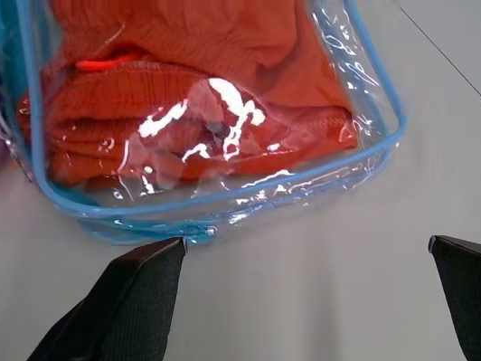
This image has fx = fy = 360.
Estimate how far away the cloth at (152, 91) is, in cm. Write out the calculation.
Physical span ~ 16.3 cm
Edges: (43, 93), (343, 90)
Span in the image = sqrt((343 - 43)**2 + (93 - 90)**2) = 300 px
Depth = focal length * physical span / span in the image = 360 * 16.3 / 300 = 19.6 cm
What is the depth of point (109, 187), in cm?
18.1
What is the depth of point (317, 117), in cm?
20.5
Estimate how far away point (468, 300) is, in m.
0.082
